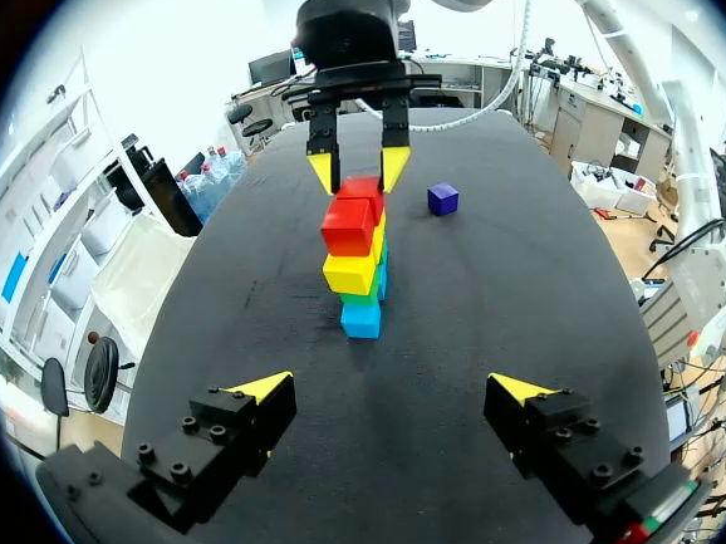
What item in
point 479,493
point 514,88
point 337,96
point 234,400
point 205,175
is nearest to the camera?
point 234,400

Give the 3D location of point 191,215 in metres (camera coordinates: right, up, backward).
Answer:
(-1.328, 0.439, -1.695)

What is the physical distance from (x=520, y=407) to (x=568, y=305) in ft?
0.771

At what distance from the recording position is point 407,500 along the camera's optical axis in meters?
0.148

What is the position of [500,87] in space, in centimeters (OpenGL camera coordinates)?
(139.4, 200.2, -202.4)

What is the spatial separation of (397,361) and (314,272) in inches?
5.85

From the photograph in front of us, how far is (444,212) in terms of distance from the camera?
337mm

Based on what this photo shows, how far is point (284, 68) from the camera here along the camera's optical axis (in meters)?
2.205

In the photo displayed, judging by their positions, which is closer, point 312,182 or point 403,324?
point 403,324

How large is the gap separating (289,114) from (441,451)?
11.180ft

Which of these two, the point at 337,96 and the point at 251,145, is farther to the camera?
the point at 251,145

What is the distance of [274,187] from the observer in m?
0.473

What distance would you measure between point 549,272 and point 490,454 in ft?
0.701

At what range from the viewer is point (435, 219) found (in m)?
0.339

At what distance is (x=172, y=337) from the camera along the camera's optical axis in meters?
0.292

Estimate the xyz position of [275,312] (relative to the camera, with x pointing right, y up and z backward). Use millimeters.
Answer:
(-100, -45, -289)

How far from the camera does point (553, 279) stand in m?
0.247

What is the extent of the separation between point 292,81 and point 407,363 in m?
2.688

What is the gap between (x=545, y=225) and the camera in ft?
0.987

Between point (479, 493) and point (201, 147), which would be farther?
point (201, 147)

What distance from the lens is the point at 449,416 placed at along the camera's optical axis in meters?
0.188

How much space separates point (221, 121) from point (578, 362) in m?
3.132

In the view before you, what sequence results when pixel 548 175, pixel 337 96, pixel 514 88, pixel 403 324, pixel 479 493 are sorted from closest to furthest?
pixel 479 493, pixel 337 96, pixel 403 324, pixel 548 175, pixel 514 88
